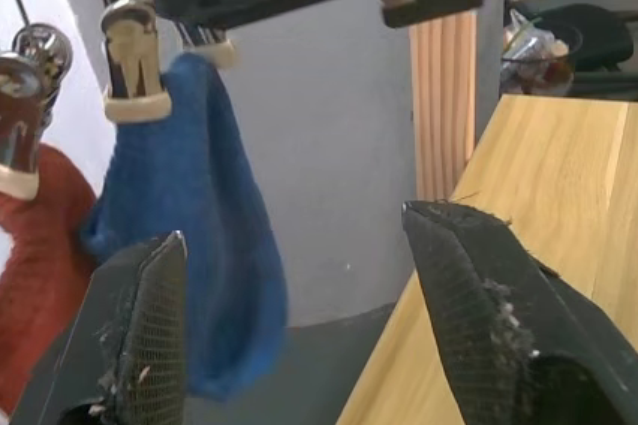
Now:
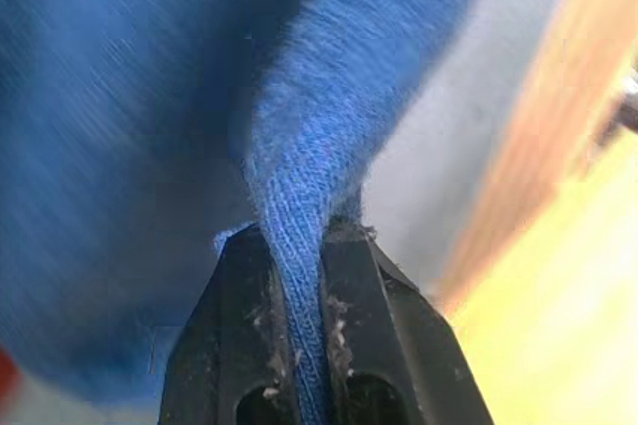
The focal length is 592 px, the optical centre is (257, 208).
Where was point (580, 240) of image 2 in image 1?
[489, 190]
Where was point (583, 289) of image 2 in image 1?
hidden
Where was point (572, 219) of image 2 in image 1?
[480, 176]
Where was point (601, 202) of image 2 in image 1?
[497, 156]
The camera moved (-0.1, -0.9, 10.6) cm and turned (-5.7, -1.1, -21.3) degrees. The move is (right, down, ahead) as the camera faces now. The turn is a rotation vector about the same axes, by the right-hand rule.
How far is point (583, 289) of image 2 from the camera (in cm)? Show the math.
Match in image 1: hidden, so can't triangulate
Depth by eye ≈ 31.2 cm
